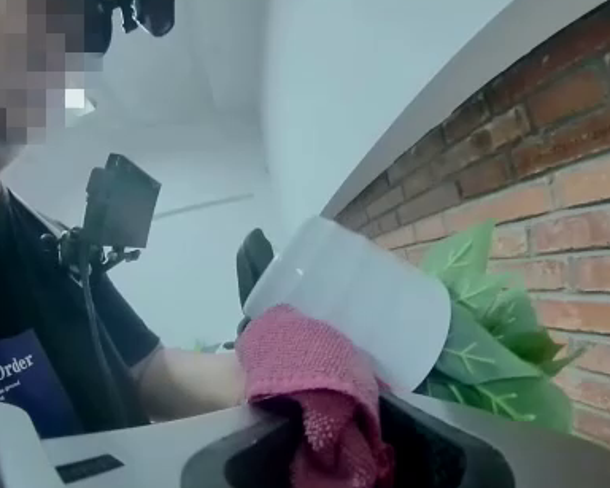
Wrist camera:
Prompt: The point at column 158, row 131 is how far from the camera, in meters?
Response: 2.606 m.

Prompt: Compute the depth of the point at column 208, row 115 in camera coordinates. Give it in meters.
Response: 2.684 m.

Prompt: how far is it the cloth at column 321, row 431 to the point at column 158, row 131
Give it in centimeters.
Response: 337.8 cm.

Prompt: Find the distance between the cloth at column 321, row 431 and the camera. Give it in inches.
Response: 2.8 in.

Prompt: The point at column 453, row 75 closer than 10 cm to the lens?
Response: No.

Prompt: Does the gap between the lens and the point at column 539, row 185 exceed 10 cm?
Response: Yes.

